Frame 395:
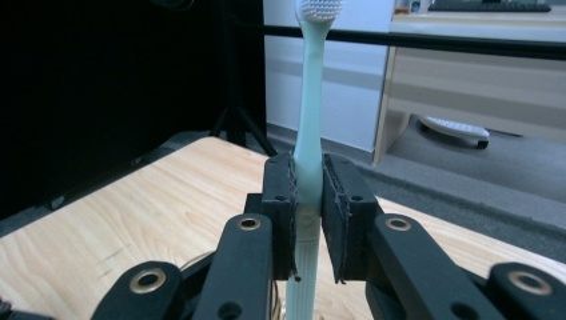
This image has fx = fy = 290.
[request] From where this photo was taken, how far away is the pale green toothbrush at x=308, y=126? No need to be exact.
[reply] around 10 cm
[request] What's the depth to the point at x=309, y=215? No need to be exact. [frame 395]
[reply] around 10 cm
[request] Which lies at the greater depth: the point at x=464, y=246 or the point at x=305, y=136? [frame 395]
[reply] the point at x=464, y=246
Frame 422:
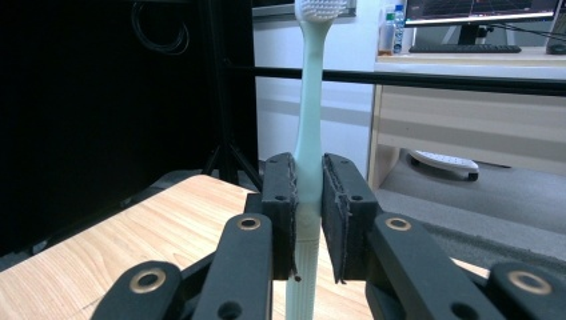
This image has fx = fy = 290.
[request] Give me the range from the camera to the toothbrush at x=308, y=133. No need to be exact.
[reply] around 10 cm
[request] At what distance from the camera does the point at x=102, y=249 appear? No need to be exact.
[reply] around 40 cm
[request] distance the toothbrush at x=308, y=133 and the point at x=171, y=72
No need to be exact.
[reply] around 145 cm
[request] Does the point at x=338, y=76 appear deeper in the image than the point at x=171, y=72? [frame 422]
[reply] no
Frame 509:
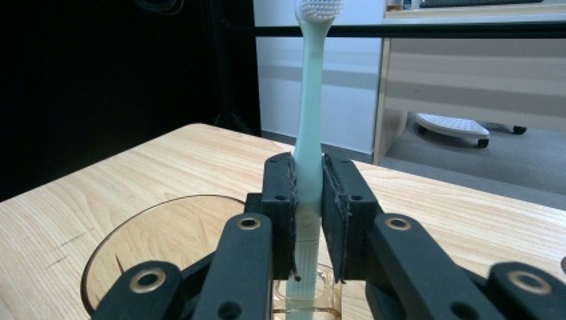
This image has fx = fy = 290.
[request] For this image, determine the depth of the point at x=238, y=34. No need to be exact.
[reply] around 132 cm
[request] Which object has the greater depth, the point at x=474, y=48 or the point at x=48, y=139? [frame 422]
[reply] the point at x=474, y=48
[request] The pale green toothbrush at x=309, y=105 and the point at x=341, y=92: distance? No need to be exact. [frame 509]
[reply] around 142 cm
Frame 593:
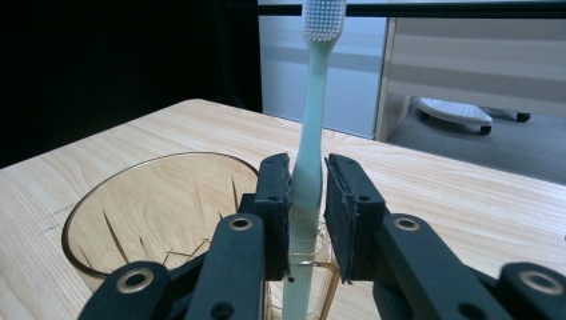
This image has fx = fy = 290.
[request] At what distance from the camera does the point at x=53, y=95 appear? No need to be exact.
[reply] around 103 cm
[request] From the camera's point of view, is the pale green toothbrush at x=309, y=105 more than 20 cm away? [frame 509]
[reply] no
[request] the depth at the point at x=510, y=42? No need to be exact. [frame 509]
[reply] around 103 cm
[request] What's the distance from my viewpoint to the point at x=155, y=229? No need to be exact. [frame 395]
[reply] around 38 cm
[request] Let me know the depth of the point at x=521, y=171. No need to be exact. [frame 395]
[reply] around 148 cm
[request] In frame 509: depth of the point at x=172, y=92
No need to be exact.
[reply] around 140 cm
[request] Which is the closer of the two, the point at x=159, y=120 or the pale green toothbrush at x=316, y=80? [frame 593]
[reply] the pale green toothbrush at x=316, y=80
